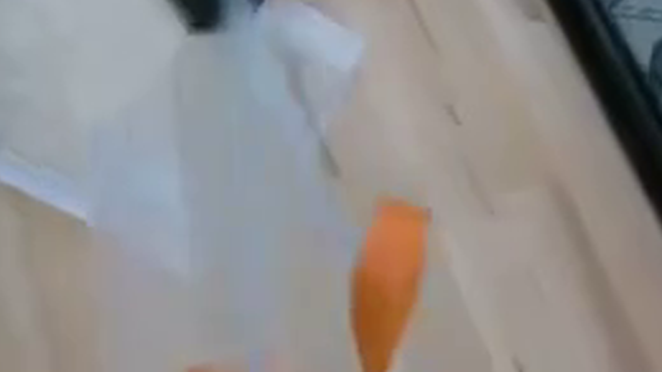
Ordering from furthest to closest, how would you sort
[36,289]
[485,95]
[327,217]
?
[485,95], [327,217], [36,289]

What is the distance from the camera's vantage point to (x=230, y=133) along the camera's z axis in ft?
1.13

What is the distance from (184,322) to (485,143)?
0.609ft

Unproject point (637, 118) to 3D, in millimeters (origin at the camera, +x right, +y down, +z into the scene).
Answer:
(161, -34, 450)

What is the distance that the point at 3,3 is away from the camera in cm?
33.1

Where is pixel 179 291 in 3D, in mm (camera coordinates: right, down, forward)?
(-55, 39, 295)

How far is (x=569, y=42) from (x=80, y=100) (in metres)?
0.28

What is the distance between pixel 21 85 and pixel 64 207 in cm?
5.5

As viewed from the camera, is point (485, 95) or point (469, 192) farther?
point (485, 95)

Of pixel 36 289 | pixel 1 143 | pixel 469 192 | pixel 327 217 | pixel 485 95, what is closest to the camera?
pixel 36 289

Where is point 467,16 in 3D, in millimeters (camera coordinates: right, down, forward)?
(71, -88, 454)

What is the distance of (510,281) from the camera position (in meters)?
0.37

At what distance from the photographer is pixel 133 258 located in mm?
294

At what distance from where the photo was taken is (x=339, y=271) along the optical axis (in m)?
0.33

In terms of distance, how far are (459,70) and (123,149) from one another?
0.19 m

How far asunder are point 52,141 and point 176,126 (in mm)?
51

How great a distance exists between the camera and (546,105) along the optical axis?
1.455ft

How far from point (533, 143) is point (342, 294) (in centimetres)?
15.2

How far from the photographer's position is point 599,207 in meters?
0.42

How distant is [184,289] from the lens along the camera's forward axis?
297mm

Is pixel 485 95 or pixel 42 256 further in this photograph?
pixel 485 95

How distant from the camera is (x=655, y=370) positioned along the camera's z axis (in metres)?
0.38
